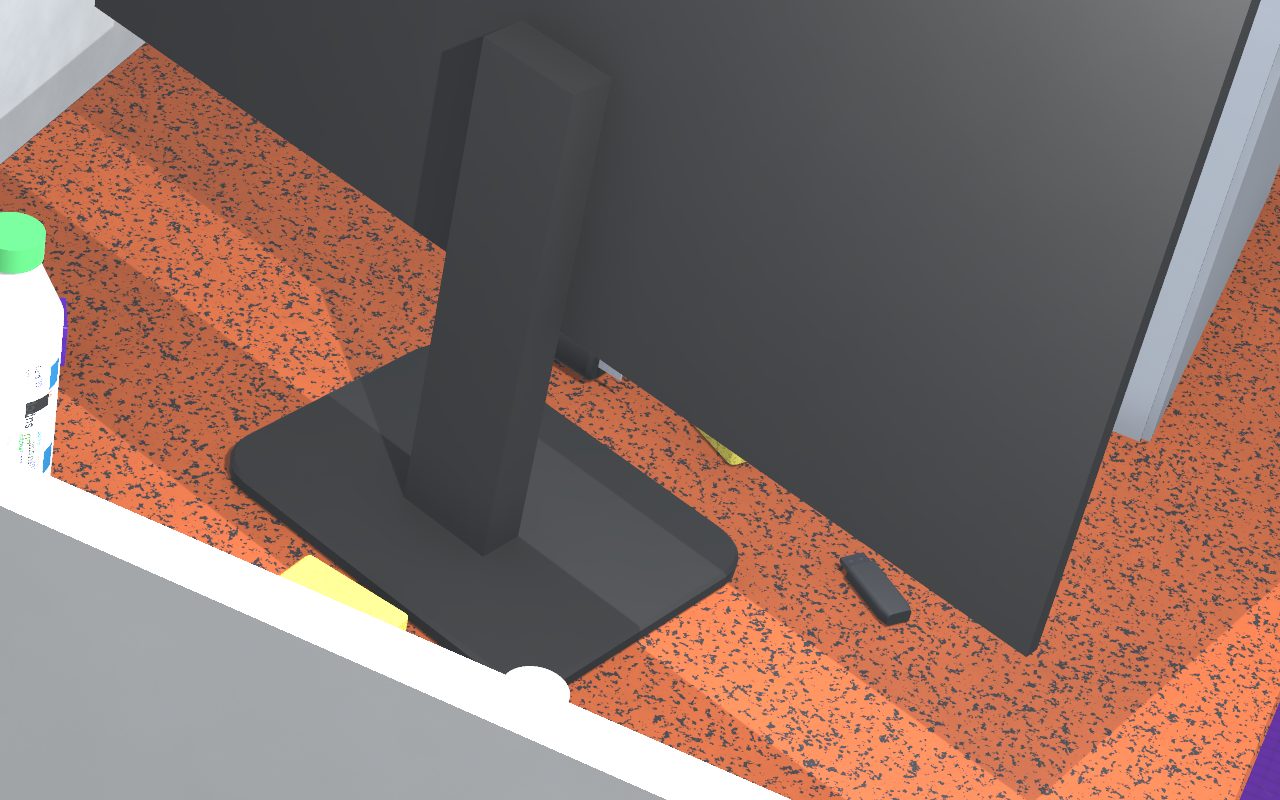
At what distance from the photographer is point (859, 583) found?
1.608 meters

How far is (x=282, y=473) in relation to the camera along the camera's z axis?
5.221ft

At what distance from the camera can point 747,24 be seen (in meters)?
1.358

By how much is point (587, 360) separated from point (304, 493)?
18.9 cm

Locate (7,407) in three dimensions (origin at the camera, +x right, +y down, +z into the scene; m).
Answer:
(-0.295, 0.003, 1.504)

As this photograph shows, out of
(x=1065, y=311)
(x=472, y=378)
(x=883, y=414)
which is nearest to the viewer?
(x=1065, y=311)

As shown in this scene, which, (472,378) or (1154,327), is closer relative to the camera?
(472,378)

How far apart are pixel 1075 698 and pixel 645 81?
0.394 metres

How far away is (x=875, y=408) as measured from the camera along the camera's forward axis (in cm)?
139.2

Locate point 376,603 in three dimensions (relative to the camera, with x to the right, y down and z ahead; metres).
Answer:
(-0.122, 0.094, 1.493)

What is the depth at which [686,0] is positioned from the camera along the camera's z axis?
1376 mm

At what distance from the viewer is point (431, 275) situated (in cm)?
175.9

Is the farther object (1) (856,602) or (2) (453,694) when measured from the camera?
(1) (856,602)

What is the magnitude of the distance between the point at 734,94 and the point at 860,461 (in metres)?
0.170

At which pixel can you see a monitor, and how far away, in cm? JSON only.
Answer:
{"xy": [736, 267], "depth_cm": 141.6}

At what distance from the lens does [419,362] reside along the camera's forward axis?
1680mm

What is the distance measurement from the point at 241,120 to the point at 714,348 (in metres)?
0.495

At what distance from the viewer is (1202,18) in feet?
3.946
